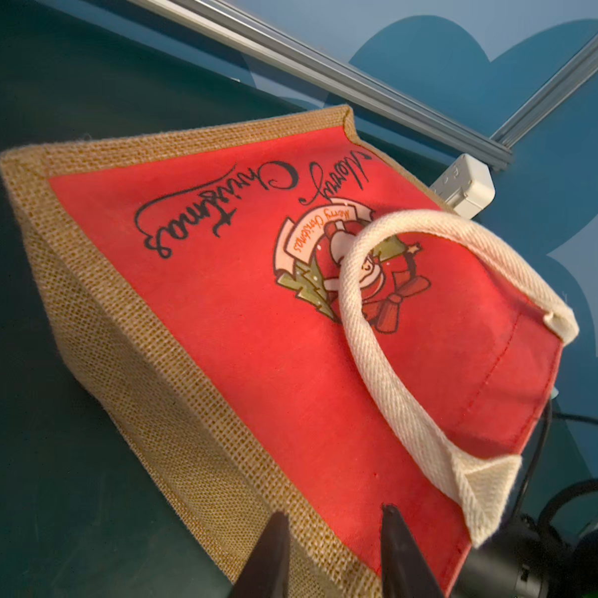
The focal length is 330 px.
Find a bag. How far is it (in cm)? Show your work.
Pixel: (190, 235)
Opposite edges: (165, 133), (471, 542)
Size in pixels = sqrt((471 - 165)**2 + (542 - 133)**2) = 511 px
Real size ~ 22.6 cm
Distance = focal length * real size / size in pixels = 330 * 22.6 / 511 = 14.6 cm
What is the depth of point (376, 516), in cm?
13.0
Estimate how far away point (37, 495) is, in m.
0.213
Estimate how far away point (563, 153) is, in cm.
62.7
